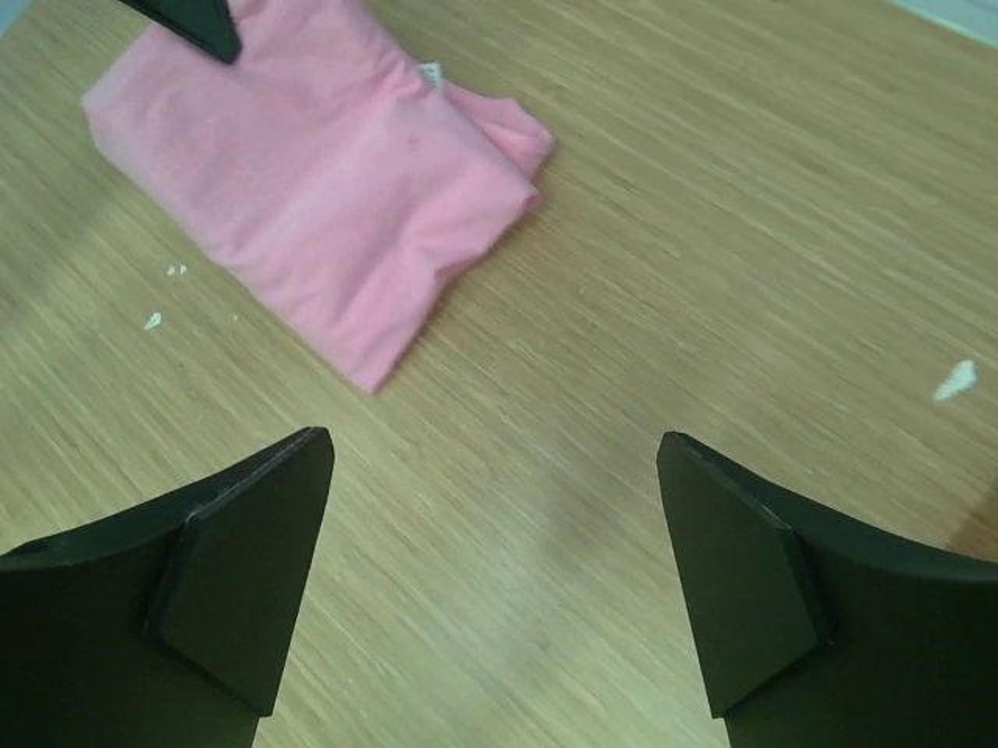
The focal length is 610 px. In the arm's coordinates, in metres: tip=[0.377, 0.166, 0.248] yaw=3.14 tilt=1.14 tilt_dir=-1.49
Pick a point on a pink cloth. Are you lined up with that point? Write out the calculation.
Pink cloth: at (345, 183)
Spot straight below the gripper: (569, 500)
Offset right in the image ≈ -0.129 m
Offset up in the image ≈ 0.193 m
Image right, in the arm's axes = (cos(yaw), sin(yaw)) = (cos(3.14), sin(3.14)) = (-1.000, 0.002)
Image up, in the arm's axes = (-sin(yaw), cos(yaw)) = (-0.002, -1.000)
Move = offset right × image right + offset up × image up = -0.129 × (-1.000, 0.002) + 0.193 × (-0.002, -1.000) = (0.129, -0.193) m
Target = tip + move = (0.377, 0.166) + (0.129, -0.193) = (0.506, -0.027) m
Distance to move = √(0.129² + (-0.193)²) = 0.232 m
Lined up (within 0.02 m)? 0.232 ≥ 0.02, so no
